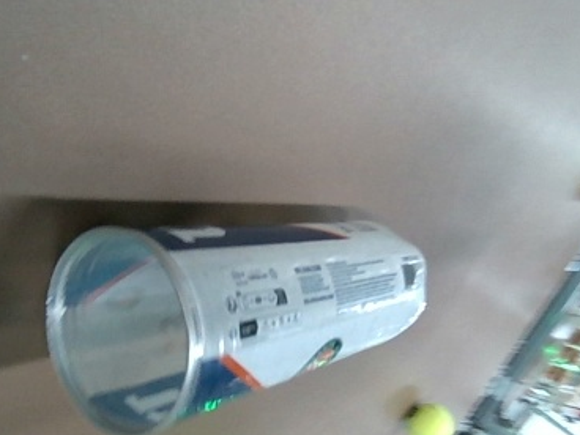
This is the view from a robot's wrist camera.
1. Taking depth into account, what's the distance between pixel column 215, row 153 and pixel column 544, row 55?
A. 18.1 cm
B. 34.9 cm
B
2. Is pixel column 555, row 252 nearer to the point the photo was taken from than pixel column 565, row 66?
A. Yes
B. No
B
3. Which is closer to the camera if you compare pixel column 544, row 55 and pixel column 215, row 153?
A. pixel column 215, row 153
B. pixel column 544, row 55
A
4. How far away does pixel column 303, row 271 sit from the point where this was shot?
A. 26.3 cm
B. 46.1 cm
A
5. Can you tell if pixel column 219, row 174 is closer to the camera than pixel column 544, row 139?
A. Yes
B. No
A
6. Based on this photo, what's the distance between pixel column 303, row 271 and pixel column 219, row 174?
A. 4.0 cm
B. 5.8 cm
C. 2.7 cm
B
